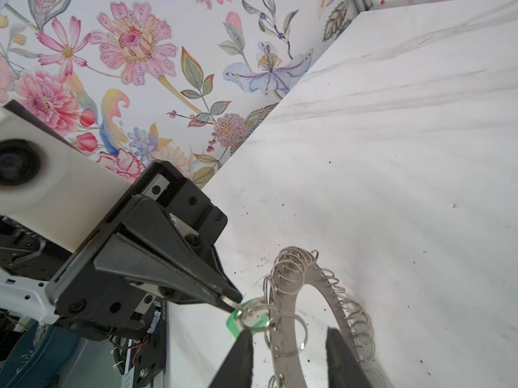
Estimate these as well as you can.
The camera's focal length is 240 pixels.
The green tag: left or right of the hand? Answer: left
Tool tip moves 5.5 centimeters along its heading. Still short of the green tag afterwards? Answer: no
